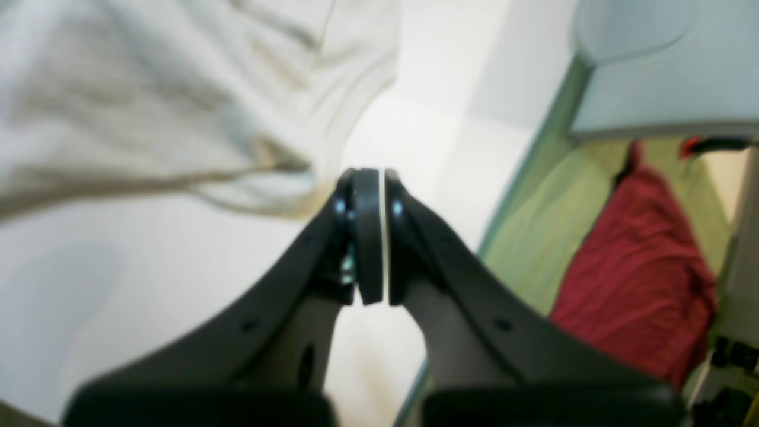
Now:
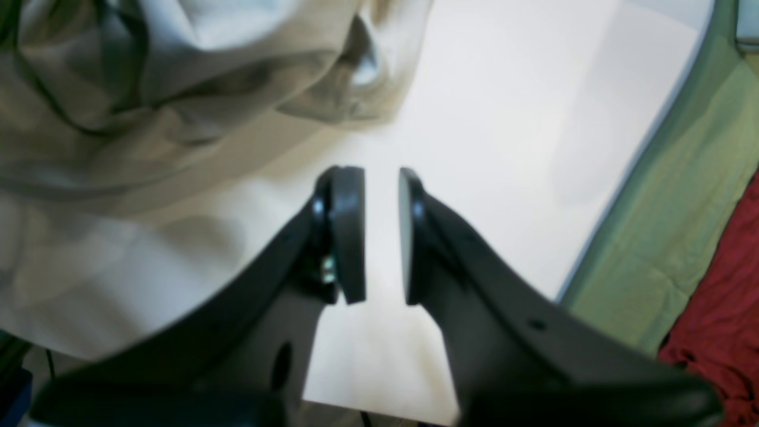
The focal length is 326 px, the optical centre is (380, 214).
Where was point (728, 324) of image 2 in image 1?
hidden
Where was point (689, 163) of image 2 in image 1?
[531, 226]
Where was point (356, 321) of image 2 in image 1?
hidden
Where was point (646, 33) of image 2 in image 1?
[492, 132]
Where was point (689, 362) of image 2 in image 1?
hidden
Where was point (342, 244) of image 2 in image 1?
on the gripper
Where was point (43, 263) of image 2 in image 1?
out of view
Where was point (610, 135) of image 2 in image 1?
[469, 205]
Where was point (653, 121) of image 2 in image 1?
[502, 195]
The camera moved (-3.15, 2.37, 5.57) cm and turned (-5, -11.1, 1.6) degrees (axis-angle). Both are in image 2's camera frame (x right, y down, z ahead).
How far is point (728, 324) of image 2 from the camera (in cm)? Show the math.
Match in image 1: hidden, so can't triangulate
Estimated depth ≈ 39.7 cm
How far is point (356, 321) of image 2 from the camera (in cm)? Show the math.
Match in image 1: hidden, so can't triangulate
Estimated depth ≈ 23.9 cm
